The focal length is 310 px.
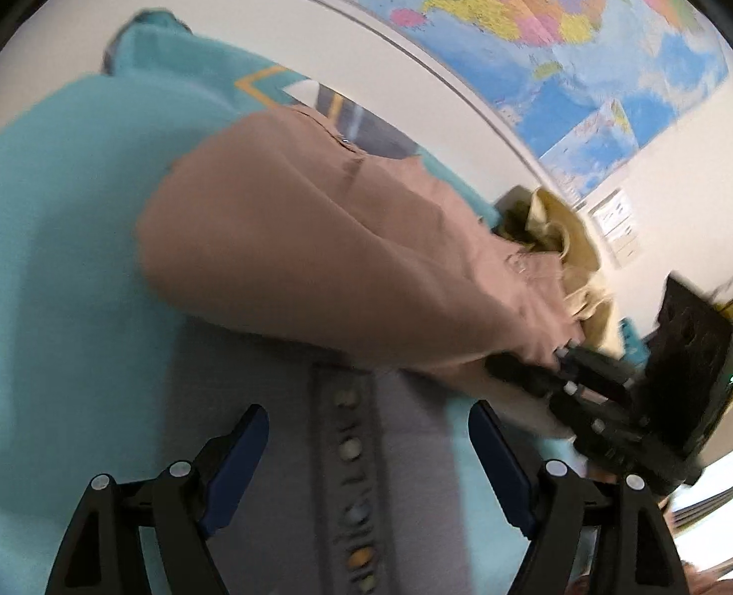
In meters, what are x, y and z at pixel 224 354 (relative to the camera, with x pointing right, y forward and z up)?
(-0.058, 0.114, -0.023)

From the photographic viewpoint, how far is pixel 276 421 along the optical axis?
0.361 ft

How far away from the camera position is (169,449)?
8.0cm

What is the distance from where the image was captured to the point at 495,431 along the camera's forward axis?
8.4 centimetres

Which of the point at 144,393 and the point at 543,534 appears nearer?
the point at 543,534

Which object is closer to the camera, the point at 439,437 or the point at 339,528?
the point at 339,528

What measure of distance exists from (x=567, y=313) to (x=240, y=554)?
40.9 cm

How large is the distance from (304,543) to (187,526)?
60mm

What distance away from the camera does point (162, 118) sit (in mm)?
180

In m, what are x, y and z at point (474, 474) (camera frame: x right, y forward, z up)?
(0.061, 0.143, -0.097)

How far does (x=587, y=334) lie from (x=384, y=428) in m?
0.46

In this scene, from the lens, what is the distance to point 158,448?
7.8 centimetres

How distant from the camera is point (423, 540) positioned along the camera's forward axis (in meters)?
0.11

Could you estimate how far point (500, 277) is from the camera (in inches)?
11.26

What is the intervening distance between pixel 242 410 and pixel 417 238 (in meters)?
0.12

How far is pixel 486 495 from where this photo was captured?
137 millimetres

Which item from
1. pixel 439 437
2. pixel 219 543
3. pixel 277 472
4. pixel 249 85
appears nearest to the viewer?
pixel 219 543
